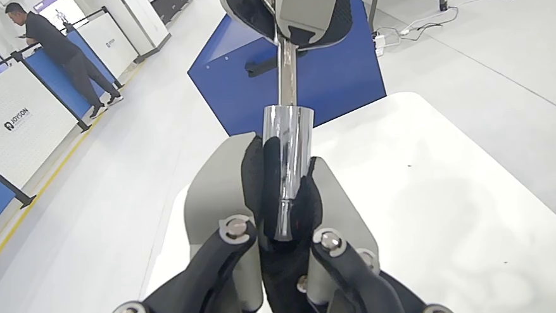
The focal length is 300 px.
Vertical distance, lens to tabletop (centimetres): 36.5
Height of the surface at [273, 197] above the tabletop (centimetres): 29.5
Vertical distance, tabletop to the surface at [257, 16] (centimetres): 34.2
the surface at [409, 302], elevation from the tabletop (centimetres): 28.2
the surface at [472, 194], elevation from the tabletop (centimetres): 0.0
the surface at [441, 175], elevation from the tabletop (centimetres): 0.0
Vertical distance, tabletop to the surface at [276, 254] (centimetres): 28.1
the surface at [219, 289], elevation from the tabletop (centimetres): 30.5
